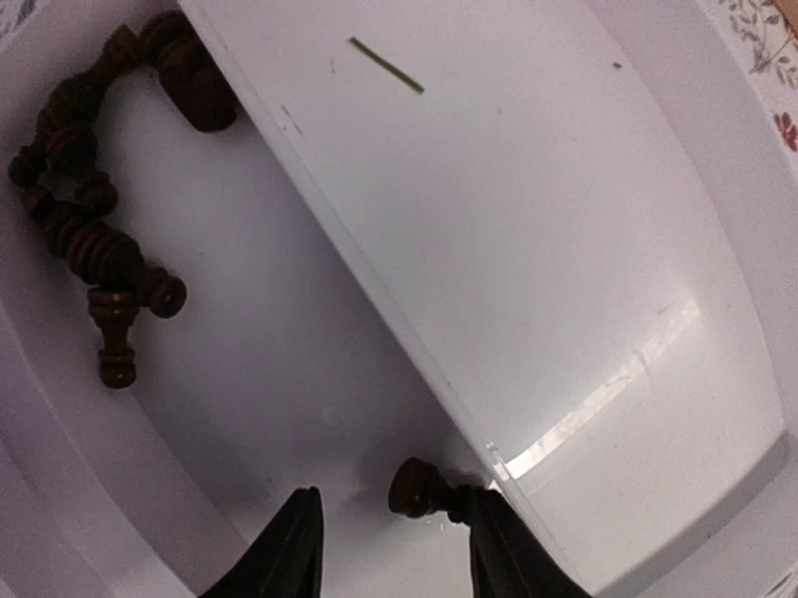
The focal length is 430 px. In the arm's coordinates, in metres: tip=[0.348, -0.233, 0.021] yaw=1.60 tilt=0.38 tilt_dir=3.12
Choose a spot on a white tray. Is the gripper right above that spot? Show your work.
White tray: at (525, 249)
Going straight down, the gripper lands at: (396, 489)
Offset right in the picture ≈ 0.033 m
Offset up in the picture ≈ 0.062 m
Picture right, in the arm's axes = (cos(yaw), sin(yaw)) = (cos(1.60), sin(1.60)) = (-0.029, 1.000)
Picture up, in the arm's axes = (-sin(yaw), cos(yaw)) = (-1.000, -0.029)
Move = offset right × picture right + offset up × picture up = 0.033 × (-0.029, 1.000) + 0.062 × (-1.000, -0.029) = (-0.063, 0.031) m
Target = tip + move = (0.348, -0.233) + (-0.063, 0.031) = (0.285, -0.202) m
Distance to move = √((-0.063)² + 0.031²) = 0.070 m
Lined up (within 0.02 m)? 0.070 ≥ 0.02, so no
